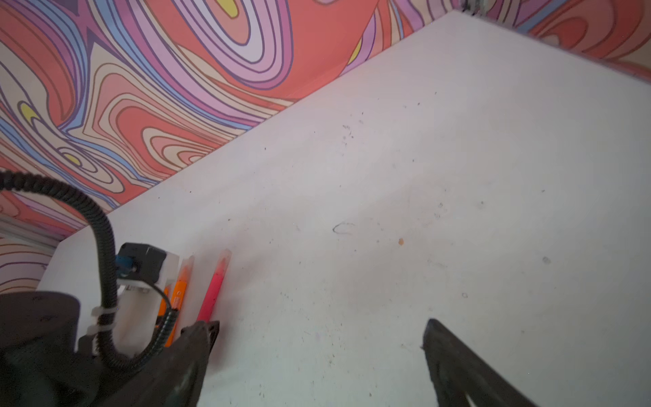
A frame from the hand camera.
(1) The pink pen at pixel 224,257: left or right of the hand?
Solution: Left
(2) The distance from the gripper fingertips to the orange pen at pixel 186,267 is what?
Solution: 35.3 centimeters
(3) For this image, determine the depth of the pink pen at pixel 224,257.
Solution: 36.4 centimeters
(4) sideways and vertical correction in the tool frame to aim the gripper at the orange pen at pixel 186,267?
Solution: 20.4 centimeters to the left, then 17.2 centimeters down
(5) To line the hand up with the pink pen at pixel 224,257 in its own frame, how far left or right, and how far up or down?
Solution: 13.6 centimeters to the left, then 15.0 centimeters down
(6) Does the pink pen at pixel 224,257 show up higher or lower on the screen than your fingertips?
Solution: Higher
